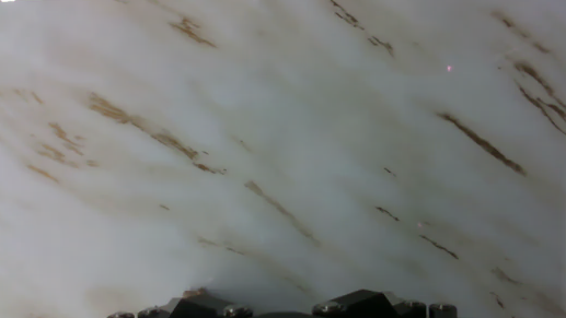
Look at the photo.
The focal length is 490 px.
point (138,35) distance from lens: 43 cm
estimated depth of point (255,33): 43 cm
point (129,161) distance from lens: 43 cm
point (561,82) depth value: 42 cm
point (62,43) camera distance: 43 cm
